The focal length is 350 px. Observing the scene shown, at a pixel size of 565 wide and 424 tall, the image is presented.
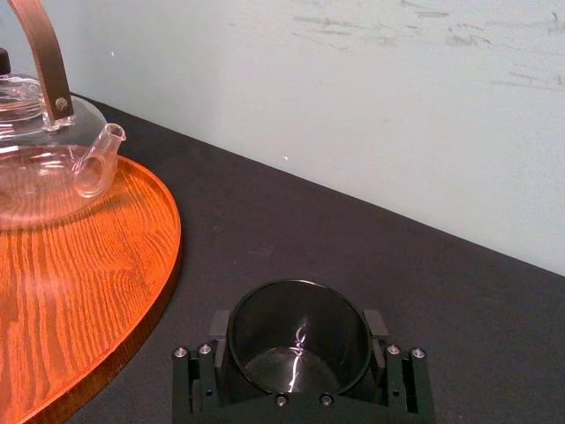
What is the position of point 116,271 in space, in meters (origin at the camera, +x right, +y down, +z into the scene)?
(-0.124, 0.040, 0.255)

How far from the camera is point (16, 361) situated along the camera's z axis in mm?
192

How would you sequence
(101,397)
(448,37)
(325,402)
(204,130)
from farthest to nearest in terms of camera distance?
1. (204,130)
2. (448,37)
3. (101,397)
4. (325,402)

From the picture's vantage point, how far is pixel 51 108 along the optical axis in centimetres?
24.7

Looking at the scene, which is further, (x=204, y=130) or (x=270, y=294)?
(x=204, y=130)

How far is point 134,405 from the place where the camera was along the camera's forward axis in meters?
0.184

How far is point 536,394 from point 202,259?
248 mm

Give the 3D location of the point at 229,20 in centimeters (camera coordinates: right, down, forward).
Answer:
(-6.0, -21.6, 37.9)

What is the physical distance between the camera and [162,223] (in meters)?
0.306

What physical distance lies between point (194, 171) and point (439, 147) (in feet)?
0.861

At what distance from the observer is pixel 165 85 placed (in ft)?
1.525

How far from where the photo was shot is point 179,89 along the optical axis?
0.457 m

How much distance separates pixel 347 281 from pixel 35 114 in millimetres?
269

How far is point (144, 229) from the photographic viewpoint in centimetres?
29.7

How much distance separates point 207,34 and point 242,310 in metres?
0.349

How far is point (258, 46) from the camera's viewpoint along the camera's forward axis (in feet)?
1.235

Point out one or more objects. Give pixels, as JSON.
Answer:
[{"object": "glass", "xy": [299, 349]}]

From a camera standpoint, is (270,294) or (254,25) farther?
(254,25)
